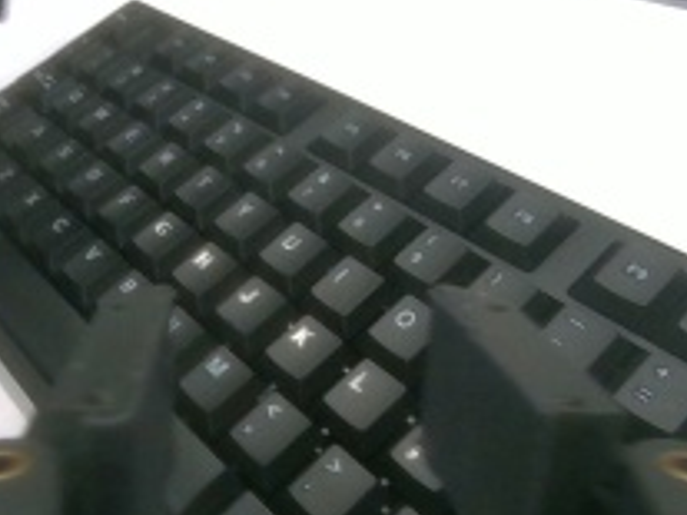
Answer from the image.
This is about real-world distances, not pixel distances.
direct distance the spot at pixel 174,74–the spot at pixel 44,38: 11.0 centimeters
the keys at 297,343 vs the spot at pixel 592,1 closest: the keys at 297,343
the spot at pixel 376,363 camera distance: 16.5 centimeters
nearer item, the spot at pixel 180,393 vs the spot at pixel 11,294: the spot at pixel 180,393
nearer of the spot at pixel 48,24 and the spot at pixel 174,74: the spot at pixel 174,74
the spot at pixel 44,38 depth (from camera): 31.8 centimeters
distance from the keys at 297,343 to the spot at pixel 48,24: 24.3 centimeters
